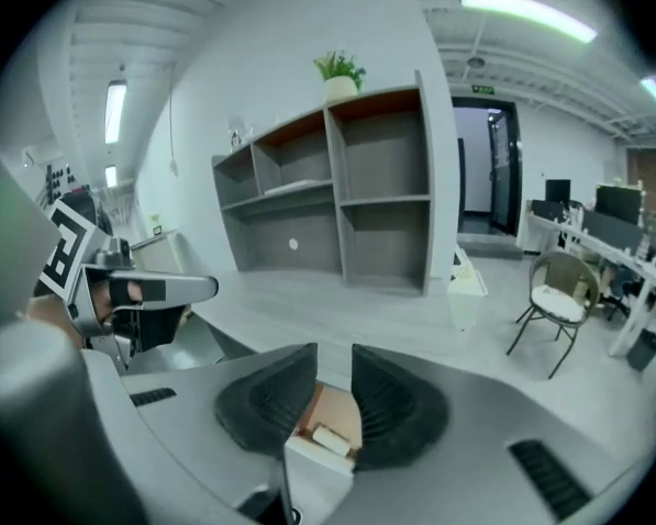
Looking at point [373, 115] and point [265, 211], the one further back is point [265, 211].
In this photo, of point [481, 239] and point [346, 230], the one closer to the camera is point [346, 230].
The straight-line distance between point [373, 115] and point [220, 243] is 1125mm.
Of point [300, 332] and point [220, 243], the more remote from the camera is point [220, 243].
